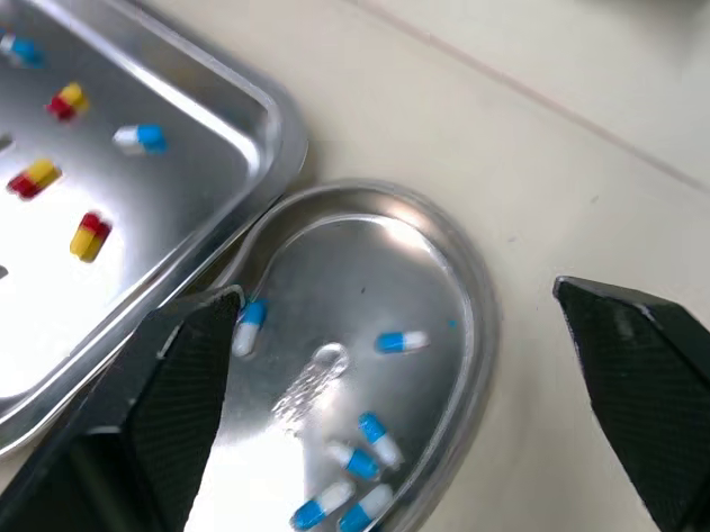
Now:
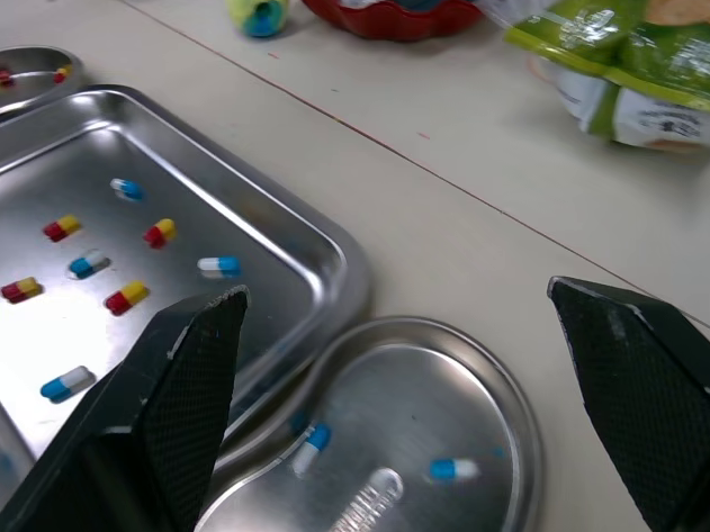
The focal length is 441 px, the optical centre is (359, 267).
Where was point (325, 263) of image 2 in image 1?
[260, 126]
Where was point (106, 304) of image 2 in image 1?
[11, 188]
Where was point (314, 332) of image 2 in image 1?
[245, 204]
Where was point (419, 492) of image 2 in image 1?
[365, 366]
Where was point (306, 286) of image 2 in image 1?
[237, 152]
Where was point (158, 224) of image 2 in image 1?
[63, 91]
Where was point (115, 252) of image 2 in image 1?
[15, 128]
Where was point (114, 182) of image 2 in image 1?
[3, 45]
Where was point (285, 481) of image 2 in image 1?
hidden
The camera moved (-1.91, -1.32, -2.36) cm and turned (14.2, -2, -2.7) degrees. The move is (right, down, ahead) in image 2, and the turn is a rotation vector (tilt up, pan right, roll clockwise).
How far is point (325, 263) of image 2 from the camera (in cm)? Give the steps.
Same point in image 1: (260, 126)
Lens distortion: small
With the camera's turn undone = (260, 126) rotated by (-14.2, 2, 2.7) degrees = (284, 236)
Disparity in x = 284 − 325 = -41 px
Pixels from centre = 284 − 359 = -75 px
Depth = (focal length × move right − pixels from centre × move ahead) ÷ disparity = (441 × (-1.91) − (-75) × (-2.36)) ÷ (-41) = (-842.31 − 177) ÷ (-41) = -1019.31 ÷ (-41) = 24.9 cm
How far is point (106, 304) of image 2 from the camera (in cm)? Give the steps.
Same point in image 1: (11, 188)
Lens distortion: small
With the camera's turn undone = (11, 188) rotated by (-14.2, 2, 2.7) degrees = (42, 284)
Disparity in x = 42 − 106 = -64 px
Pixels from centre = 42 − 359 = -317 px
Depth = (focal length × move right − pixels from centre × move ahead) ÷ disparity = (441 × (-1.91) − (-317) × (-2.36)) ÷ (-64) = (-842.31 − 748.12) ÷ (-64) = -1590.43 ÷ (-64) = 24.9 cm
